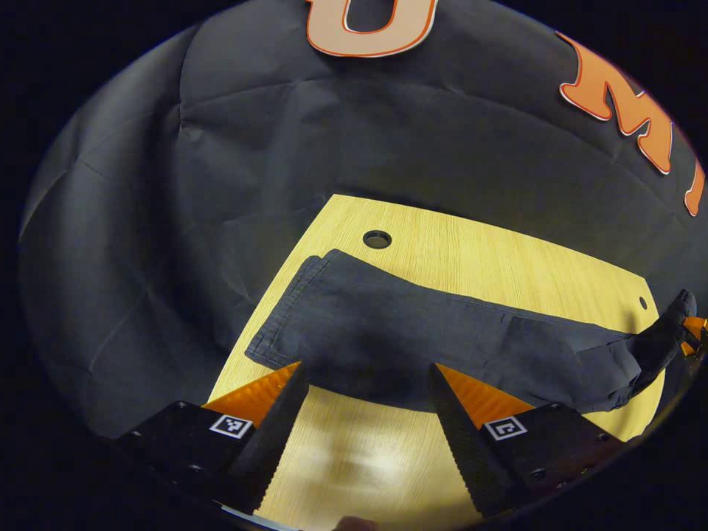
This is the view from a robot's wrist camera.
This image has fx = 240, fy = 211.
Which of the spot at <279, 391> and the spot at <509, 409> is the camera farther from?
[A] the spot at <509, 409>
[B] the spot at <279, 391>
[B] the spot at <279, 391>
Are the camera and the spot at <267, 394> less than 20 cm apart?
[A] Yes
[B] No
[A] Yes
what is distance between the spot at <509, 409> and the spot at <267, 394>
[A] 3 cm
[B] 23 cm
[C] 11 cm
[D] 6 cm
[C] 11 cm
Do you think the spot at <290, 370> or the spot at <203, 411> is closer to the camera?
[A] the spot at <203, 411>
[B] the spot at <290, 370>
[A] the spot at <203, 411>
